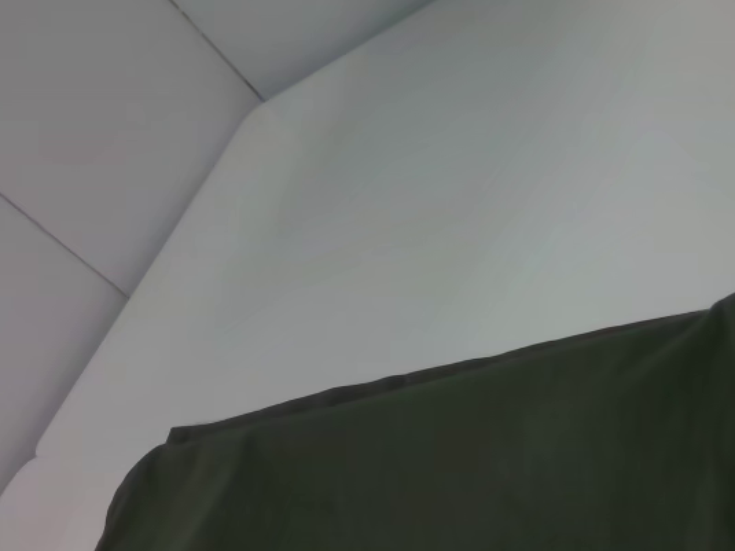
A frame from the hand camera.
The camera is separated from point x=422, y=105 by 82.1cm.
Point x=41, y=47 and point x=422, y=105 are 50.4cm apart.
As far as I can tell, point x=515, y=99 is 68.9cm from the camera.
As far as I can tell, point x=349, y=485 is 48.8cm from the camera.
Point x=541, y=430 sits 41.2cm from the camera.
From where the picture was taken, point x=41, y=47 is about 102.9cm away.
Measured from the camera, point x=356, y=79 is 102.3cm away.
The distance between the lens and point x=21, y=297 is 96.5cm.
